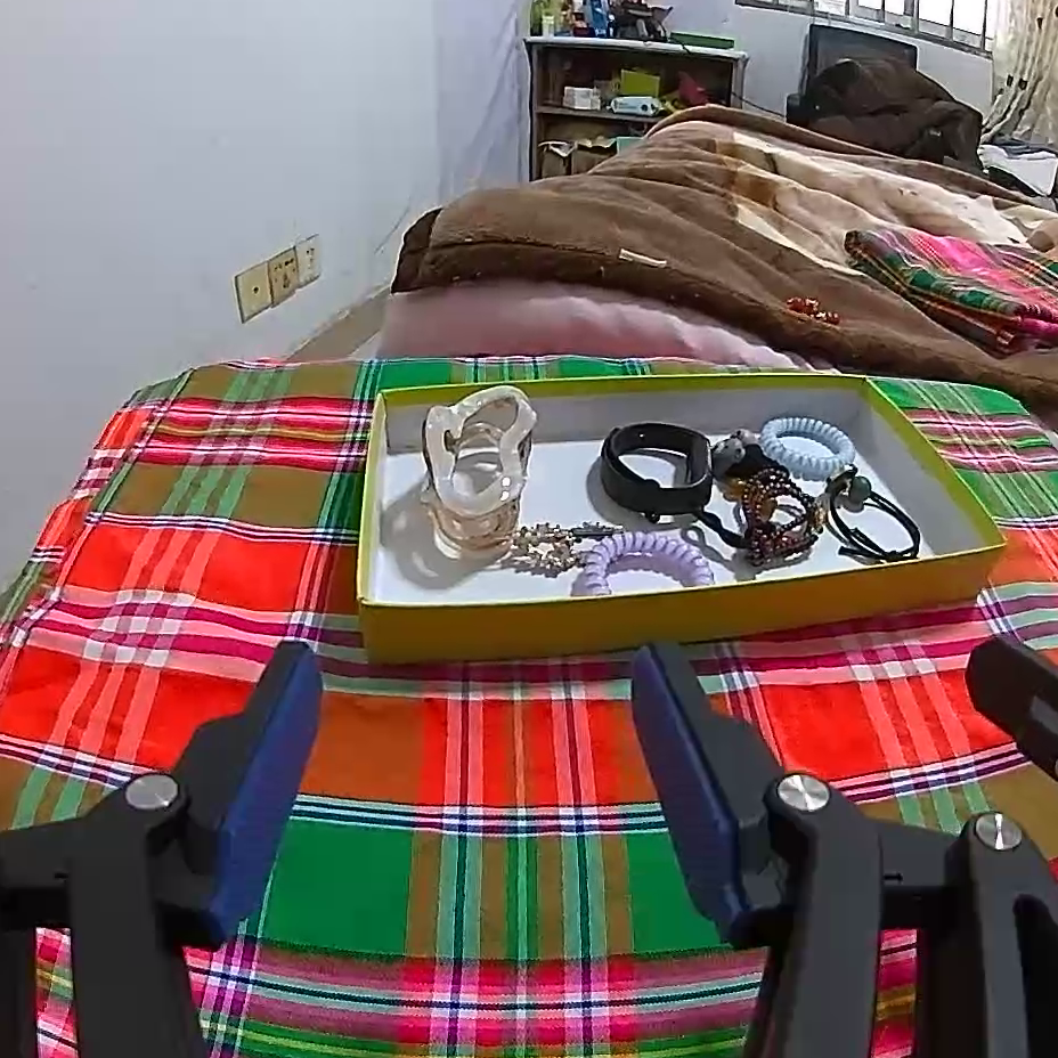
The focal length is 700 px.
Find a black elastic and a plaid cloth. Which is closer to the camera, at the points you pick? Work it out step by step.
Black elastic: at (626, 485), depth: about 31.2 cm
Plaid cloth: at (473, 968), depth: about 16.2 cm
Compare the depths: 16.2 < 31.2
Answer: plaid cloth
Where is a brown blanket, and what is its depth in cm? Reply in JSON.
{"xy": [726, 217], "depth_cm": 70.1}
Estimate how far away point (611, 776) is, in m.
0.21
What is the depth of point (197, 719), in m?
0.23
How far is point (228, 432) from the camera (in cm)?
38.1
